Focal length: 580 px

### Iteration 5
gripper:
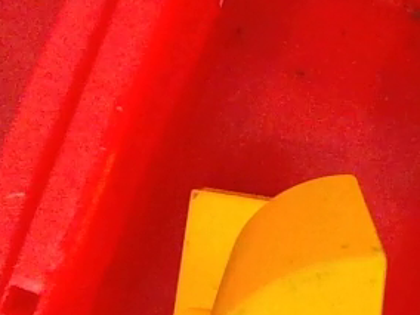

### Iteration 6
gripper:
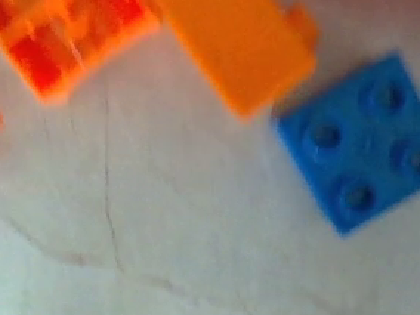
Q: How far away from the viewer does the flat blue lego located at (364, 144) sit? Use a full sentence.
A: From the lens, the flat blue lego located at (364, 144) is about 13.2 centimetres away.
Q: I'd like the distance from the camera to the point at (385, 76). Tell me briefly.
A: The point at (385, 76) is at a depth of 12.8 centimetres.
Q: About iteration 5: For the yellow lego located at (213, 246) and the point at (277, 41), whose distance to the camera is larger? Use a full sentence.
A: Of the yellow lego located at (213, 246) and the point at (277, 41), the more distant from the viewpoint is the point at (277, 41).
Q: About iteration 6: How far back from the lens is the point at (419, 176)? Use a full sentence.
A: From the lens, the point at (419, 176) is about 12.8 centimetres away.
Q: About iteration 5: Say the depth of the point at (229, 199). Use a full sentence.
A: The distance between the lens and the point at (229, 199) is 16.3 centimetres.
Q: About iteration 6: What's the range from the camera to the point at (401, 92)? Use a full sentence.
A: In camera coordinates, the point at (401, 92) has a depth of 12.8 centimetres.
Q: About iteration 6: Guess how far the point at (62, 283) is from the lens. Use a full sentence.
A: The point at (62, 283) appears at a camera distance of 15.4 centimetres.
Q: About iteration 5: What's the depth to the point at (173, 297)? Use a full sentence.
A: The distance between the lens and the point at (173, 297) is 19.3 centimetres.
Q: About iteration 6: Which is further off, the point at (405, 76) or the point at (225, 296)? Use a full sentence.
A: Out of the point at (405, 76) and the point at (225, 296), the one further from the camera is the point at (225, 296).
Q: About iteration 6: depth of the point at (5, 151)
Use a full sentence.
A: The distance from the camera to the point at (5, 151) is 15.0 centimetres.
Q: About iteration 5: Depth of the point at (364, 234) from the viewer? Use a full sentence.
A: The estimated depth of the point at (364, 234) from the camera is 5.8 centimetres.
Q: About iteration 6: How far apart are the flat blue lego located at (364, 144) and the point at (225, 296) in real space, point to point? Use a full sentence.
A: The vector from the flat blue lego located at (364, 144) to the point at (225, 296) has a length of 5.6 centimetres.
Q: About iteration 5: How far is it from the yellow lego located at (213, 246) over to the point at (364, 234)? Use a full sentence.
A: The point at (364, 234) lies at a distance from the yellow lego located at (213, 246) of about 10.5 centimetres.
